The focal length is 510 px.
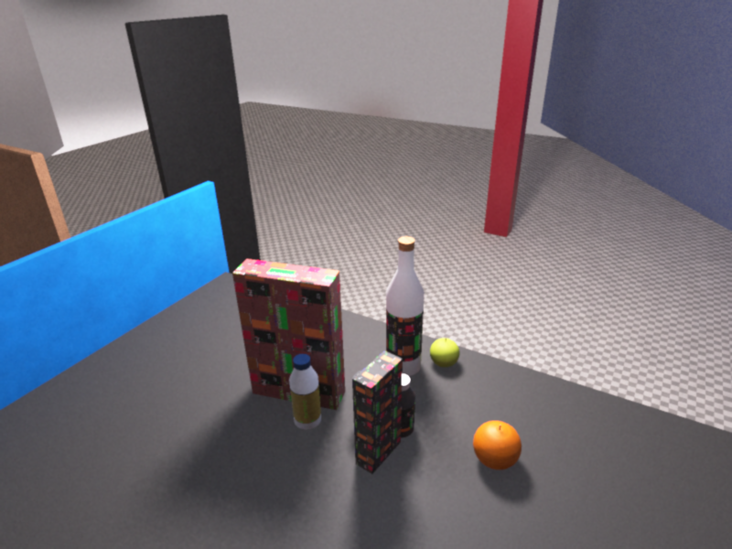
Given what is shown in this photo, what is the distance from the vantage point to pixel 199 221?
4.441 feet

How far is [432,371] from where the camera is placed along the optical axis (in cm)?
109.2

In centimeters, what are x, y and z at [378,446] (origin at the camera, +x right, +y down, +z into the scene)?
(2.1, 28.8, 85.4)

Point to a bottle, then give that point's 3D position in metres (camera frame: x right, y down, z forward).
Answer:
(405, 310), at (0.078, 0.070, 0.998)

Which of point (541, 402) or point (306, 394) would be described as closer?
point (306, 394)

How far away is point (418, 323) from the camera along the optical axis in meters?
1.03

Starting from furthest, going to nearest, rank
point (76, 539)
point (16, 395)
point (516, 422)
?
point (16, 395), point (516, 422), point (76, 539)

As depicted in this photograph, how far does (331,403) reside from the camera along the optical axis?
3.255 ft

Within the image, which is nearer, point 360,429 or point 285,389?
point 360,429

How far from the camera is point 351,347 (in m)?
1.17

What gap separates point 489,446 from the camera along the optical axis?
2.751 feet

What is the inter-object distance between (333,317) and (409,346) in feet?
0.70

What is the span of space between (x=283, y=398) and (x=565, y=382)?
57.8cm

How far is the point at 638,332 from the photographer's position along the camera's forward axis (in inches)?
87.45

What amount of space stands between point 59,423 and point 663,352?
212.7cm

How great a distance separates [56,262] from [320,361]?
0.58 metres

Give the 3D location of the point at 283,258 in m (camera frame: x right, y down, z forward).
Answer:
(-0.464, -0.090, 2.871)

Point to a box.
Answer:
[291, 327]

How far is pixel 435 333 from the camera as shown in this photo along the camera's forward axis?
2240 mm
